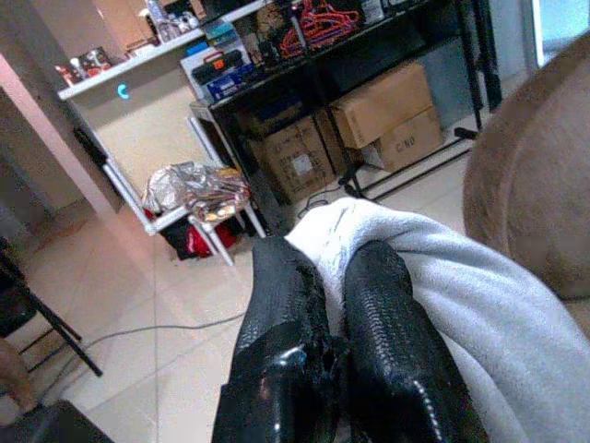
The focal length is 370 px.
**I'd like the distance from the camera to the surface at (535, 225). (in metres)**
0.48 m.

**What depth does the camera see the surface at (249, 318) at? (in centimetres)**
7 cm.

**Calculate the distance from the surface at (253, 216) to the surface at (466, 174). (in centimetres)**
130 cm.

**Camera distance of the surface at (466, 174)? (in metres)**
0.52 m.

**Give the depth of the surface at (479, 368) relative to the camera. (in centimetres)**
9 cm.

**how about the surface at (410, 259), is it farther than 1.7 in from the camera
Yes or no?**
Yes.

